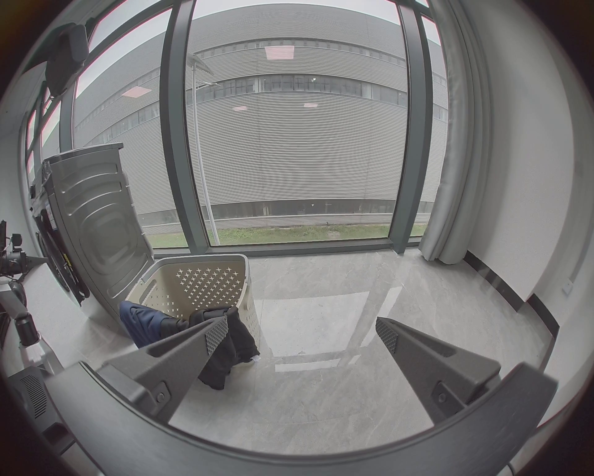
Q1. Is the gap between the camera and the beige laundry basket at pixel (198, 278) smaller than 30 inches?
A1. yep

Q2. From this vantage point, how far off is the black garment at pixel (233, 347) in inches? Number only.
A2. 12.6

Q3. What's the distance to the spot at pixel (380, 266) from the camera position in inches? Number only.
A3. 39.7

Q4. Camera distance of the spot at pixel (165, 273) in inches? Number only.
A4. 19.7

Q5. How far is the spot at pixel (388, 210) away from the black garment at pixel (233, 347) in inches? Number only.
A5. 49.9

